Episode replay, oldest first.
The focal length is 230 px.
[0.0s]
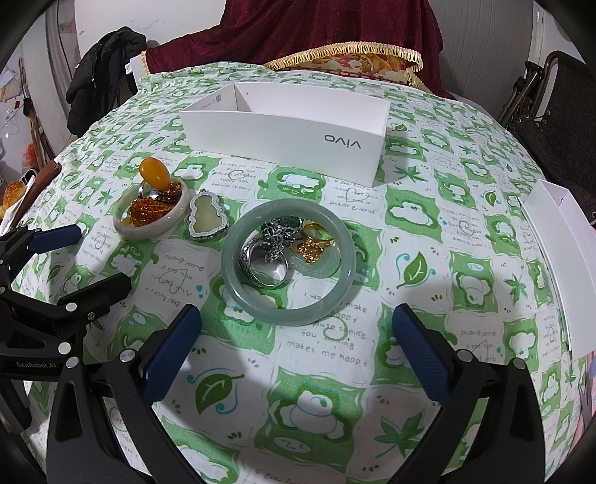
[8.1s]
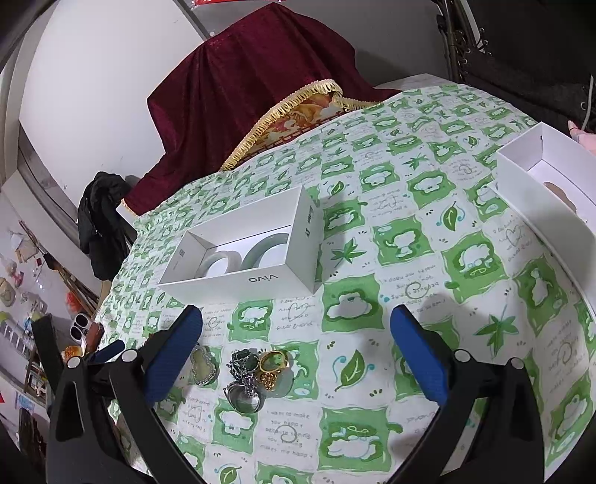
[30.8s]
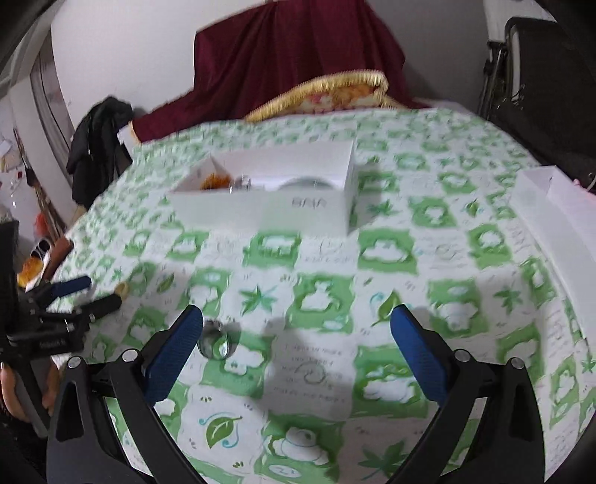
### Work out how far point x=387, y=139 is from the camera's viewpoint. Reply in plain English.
29.7 centimetres, roughly.

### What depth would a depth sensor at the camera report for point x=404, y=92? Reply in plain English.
Looks like 37.9 centimetres.

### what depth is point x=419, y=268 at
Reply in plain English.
It's roughly 14.7 centimetres from the lens.

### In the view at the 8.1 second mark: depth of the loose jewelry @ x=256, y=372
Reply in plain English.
Depth: 15.2 centimetres.

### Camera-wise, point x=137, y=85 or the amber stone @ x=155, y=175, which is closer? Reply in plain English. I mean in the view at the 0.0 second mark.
The amber stone @ x=155, y=175, it seems.

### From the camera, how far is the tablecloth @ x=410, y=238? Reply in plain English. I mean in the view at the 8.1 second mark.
It's 16.7 centimetres away.

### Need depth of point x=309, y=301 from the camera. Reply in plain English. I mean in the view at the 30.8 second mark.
It's 15.0 centimetres away.

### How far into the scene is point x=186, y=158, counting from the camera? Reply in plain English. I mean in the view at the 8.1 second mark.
Approximately 47.7 centimetres.

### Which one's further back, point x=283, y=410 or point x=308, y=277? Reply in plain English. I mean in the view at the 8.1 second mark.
Point x=308, y=277 sits farther back.

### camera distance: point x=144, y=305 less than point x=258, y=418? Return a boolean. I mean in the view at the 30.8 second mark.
false

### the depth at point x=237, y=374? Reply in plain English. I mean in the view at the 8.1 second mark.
Around 15.2 centimetres.

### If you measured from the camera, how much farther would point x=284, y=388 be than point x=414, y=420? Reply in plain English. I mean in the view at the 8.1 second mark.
5.3 centimetres.

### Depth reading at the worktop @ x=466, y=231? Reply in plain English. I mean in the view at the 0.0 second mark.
Approximately 14.0 centimetres.

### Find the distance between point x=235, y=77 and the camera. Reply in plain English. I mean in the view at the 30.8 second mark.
That's 40.0 centimetres.

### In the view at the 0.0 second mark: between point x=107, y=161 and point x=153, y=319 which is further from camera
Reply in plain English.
I'd go with point x=107, y=161.

